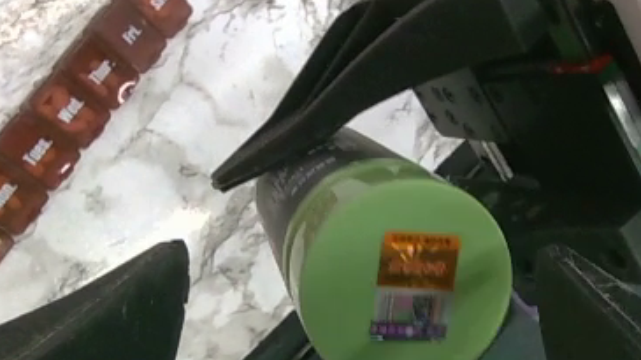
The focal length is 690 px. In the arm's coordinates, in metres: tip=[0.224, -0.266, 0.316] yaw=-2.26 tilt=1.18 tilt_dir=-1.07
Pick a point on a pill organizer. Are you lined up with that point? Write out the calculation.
Pill organizer: pixel (69, 115)
Going straight down, the gripper lands at: (359, 253)
Offset right in the picture ≈ 0.016 m (measured parallel to the ground, though from here the point appears left of the landing spot)
Offset up in the picture ≈ 0.082 m
Picture right, in the arm's axes = (cos(yaw), sin(yaw)) = (cos(-2.26), sin(-2.26)) = (-0.636, -0.772)
Picture up, in the arm's axes = (-sin(yaw), cos(yaw)) = (0.772, -0.636)
Move = offset right × picture right + offset up × picture up = 0.016 × (-0.636, -0.772) + 0.082 × (0.772, -0.636) = (0.053, -0.065) m
Goal = tip + move = (0.224, -0.266) + (0.053, -0.065) = (0.277, -0.331) m
Distance to move = √(0.053² + (-0.065)²) = 0.084 m
Lined up (within 0.02 m)? 0.084 ≥ 0.02, so no
